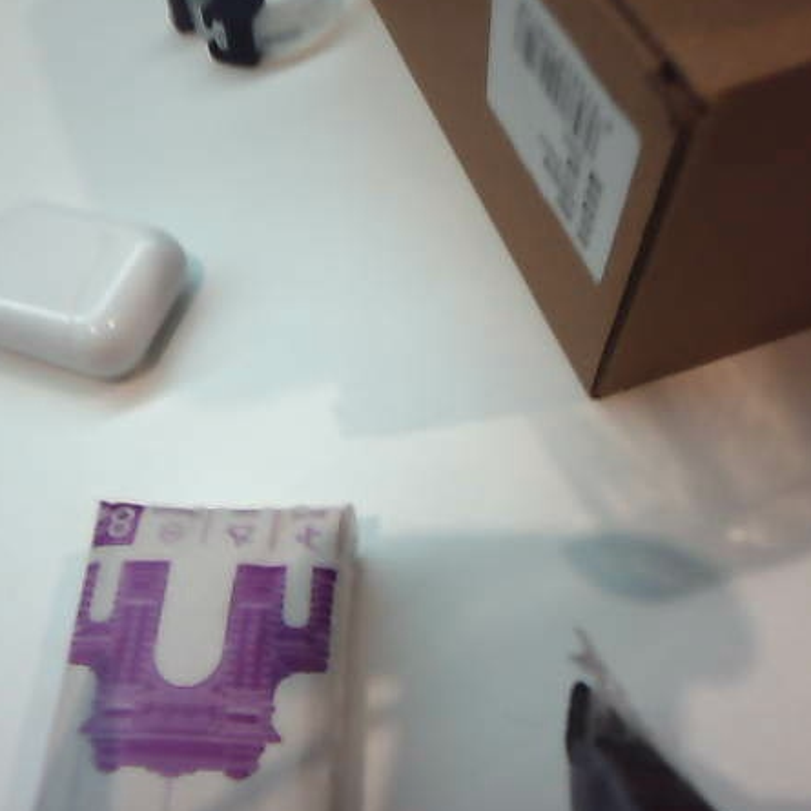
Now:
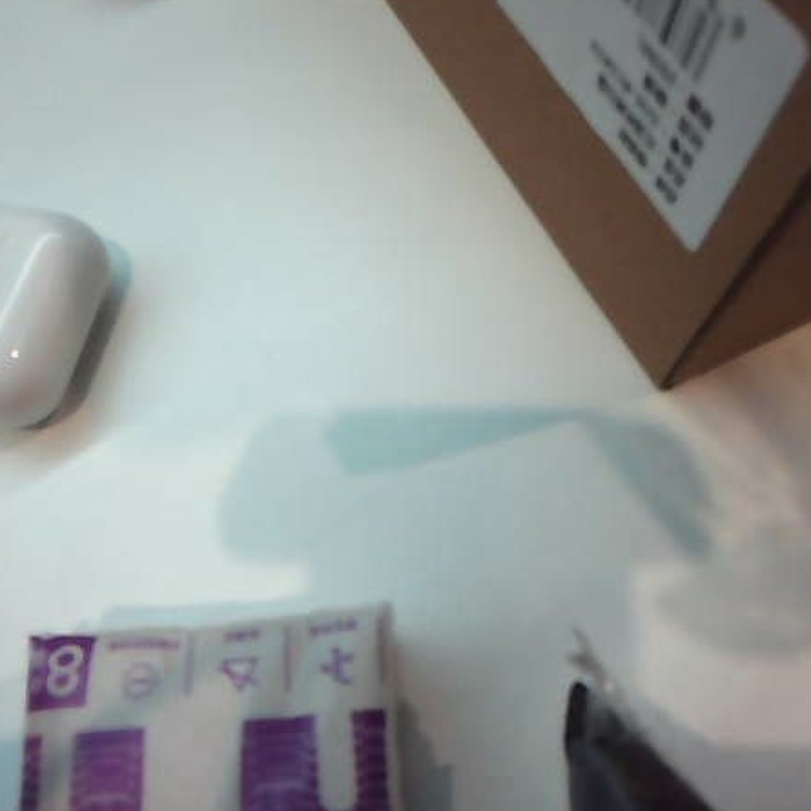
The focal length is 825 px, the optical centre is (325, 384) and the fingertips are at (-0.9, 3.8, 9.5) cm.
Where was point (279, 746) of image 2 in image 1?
[261, 582]
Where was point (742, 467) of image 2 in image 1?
[647, 462]
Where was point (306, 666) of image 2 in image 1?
[286, 535]
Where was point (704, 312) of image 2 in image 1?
[607, 330]
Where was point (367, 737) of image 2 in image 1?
[321, 584]
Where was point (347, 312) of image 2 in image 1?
[361, 320]
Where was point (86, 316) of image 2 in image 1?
[165, 304]
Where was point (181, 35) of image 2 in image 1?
[265, 110]
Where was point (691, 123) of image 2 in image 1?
[591, 190]
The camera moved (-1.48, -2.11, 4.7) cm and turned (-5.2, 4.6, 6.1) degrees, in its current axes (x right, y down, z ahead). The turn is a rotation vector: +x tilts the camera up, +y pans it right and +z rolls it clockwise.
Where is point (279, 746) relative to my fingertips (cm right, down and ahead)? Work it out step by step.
Match in image 1: (261, 582)
Lens distortion: small
Corrected for the turn = (261, 582) rotated by (5.2, -4.6, -6.1) degrees = (213, 515)
Parallax in y = 515 − 746 = -231 px
Pixels from centre = 515 − 384 = 131 px
Depth = (focal length × move down − pixels from centre × move ahead) / parallax = (825 × (-2.11) − 131 × 4.7) / (-231) = (-1740.75 − 615.7) / (-231) = -2356.45 / (-231) = 10.2 cm
Right of the camera = (x − centre x) × depth / focal length = (279 − 325) × 10.2 / 825 = -0.6 cm
Down from the camera = (y − centre y) × depth / focal length = (746 − 384) × 10.2 / 825 = 4.5 cm
From the fingertips = (right, down, depth) − fingertips = (-0.6, 4.5, 10.2) − (-0.9, 3.8, 9.5) = (0.3, 0.7, 0.7) cm
Is that point where the fingertips would close? yes
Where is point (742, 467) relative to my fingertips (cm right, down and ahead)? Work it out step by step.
Match in image 1: (647, 462)
Lens distortion: small
Corrected for the turn = (647, 462) rotated by (5.2, -4.6, -6.1) degrees = (574, 356)
Parallax in x = 574 − 742 = -168 px
Pixels from centre = 574 − 325 = 249 px
Depth = (focal length × move right − pixels from centre × move ahead) / parallax = (825 × (-1.48) − 249 × 4.7) / (-168) = (-1221 − 1170.3) / (-168) = -2391.3 / (-168) = 14.2 cm
Right of the camera = (x − centre x) × depth / focal length = (742 − 325) × 14.2 / 825 = 7.2 cm
Down from the camera = (y − centre y) × depth / focal length = (467 − 384) × 14.2 / 825 = 1.4 cm
From the fingertips = (right, down, depth) − fingertips = (7.2, 1.4, 14.2) − (-0.9, 3.8, 9.5) = (8.1, -2.4, 4.7) cm
Is that point where the fingertips would close? no
